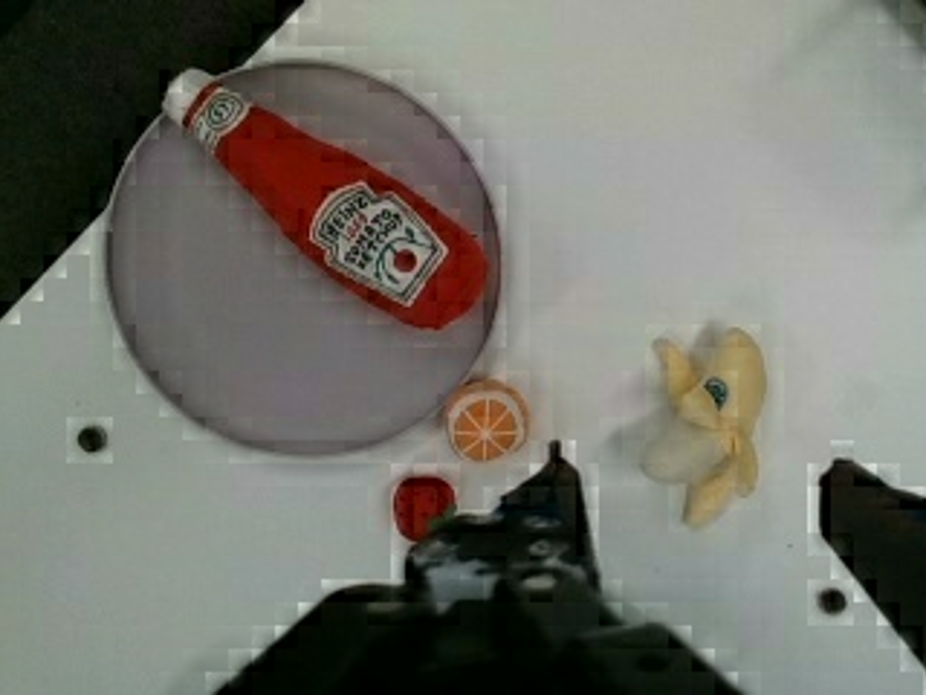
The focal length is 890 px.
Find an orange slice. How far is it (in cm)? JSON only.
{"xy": [487, 421], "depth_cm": 54.4}
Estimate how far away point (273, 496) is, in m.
0.567
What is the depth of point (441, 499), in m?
0.561
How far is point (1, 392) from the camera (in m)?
0.562
